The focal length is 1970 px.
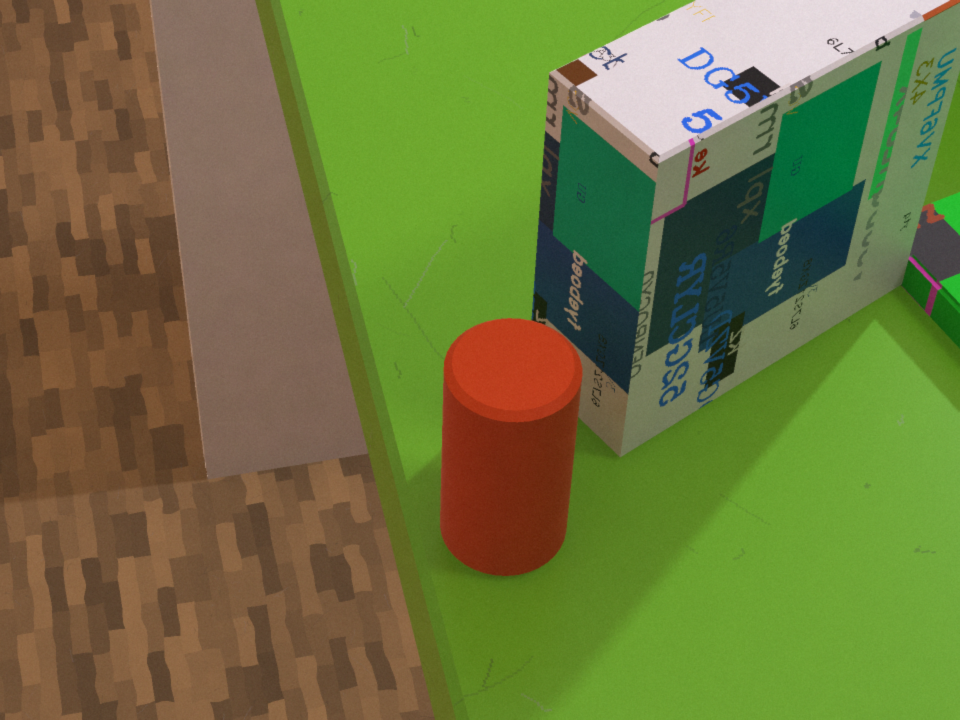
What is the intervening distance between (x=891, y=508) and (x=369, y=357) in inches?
4.32

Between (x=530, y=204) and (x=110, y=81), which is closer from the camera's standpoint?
(x=530, y=204)

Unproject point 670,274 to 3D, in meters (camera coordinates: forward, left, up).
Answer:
(0.358, -0.035, 0.016)

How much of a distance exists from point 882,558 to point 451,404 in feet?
0.307

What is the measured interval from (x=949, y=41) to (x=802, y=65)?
39 mm

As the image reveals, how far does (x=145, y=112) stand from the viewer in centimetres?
150.3

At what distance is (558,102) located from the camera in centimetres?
34.9

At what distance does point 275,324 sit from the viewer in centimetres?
117.6

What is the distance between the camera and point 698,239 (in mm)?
357

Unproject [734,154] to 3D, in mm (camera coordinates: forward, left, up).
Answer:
(346, -45, 36)

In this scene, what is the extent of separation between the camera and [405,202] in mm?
439

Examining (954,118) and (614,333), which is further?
(954,118)

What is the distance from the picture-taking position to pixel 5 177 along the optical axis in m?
1.450

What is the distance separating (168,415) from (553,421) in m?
0.988

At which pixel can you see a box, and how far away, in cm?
(732, 191), 35.4 cm

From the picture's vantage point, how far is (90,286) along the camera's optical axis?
4.526 ft

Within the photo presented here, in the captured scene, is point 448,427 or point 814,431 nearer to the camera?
point 448,427

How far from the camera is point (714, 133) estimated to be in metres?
0.338
